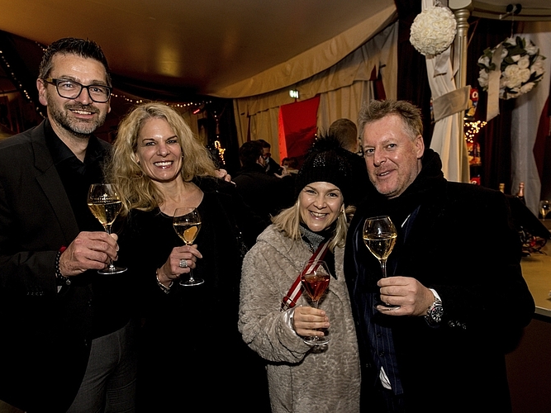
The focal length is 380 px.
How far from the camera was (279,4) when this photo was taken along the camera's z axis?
435cm

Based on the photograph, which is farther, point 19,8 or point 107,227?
point 19,8

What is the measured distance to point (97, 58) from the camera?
5.71 ft

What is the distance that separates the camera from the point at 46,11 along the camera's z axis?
4.38 meters

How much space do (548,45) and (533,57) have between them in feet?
3.67

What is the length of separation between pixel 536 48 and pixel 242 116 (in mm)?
7222

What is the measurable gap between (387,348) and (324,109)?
5.95 meters

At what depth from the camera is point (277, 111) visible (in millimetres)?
8422

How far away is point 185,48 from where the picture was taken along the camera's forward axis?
19.4 ft

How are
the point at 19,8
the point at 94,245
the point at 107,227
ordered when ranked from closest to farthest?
1. the point at 94,245
2. the point at 107,227
3. the point at 19,8

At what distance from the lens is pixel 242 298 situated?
1.66m

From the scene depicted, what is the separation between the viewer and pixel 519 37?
11.3 ft

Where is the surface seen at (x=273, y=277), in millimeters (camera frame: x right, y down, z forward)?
(-11, 319, 1676)

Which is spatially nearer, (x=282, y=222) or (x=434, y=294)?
(x=434, y=294)

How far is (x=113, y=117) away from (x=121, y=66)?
3201 mm

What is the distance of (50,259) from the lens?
4.73 ft

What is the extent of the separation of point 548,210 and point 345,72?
3.71 metres

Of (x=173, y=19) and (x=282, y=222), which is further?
(x=173, y=19)

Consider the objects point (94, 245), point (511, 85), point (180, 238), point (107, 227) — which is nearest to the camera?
point (94, 245)

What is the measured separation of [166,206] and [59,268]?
26.8 inches

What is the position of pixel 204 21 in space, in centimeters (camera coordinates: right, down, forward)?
(-90, -235, 476)

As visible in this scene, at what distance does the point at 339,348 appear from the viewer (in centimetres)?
164

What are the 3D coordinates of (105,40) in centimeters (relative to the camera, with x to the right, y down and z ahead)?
(-242, -236, 535)
